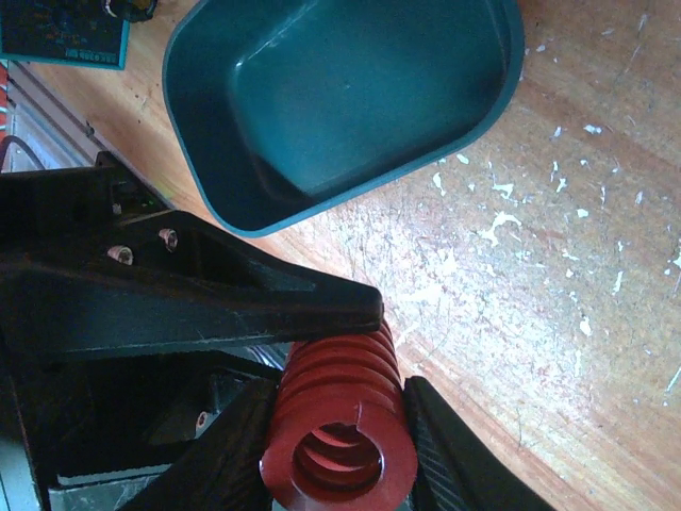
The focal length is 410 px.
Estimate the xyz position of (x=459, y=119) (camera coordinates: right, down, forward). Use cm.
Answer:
(8.1, -8.9, 27.4)

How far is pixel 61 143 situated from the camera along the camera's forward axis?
535 mm

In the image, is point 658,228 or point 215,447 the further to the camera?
point 658,228

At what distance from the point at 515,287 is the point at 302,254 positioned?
0.587 feet

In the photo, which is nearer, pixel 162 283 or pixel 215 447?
pixel 215 447

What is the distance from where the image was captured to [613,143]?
9.26 inches

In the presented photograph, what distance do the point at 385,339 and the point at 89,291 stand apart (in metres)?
0.066

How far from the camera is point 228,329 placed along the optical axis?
0.290 feet

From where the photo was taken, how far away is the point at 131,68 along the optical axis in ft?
1.408

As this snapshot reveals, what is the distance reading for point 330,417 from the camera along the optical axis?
0.075m

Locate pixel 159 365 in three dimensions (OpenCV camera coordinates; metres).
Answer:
(-0.059, 0.037, 0.137)

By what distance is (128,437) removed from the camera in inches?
4.17

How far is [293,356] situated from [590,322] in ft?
0.796

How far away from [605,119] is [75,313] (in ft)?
0.891

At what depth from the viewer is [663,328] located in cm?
24.5

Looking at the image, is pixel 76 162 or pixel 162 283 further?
pixel 76 162

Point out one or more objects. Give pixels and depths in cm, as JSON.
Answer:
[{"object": "large red spring", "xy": [338, 421], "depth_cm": 7.5}]

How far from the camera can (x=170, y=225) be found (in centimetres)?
12.2
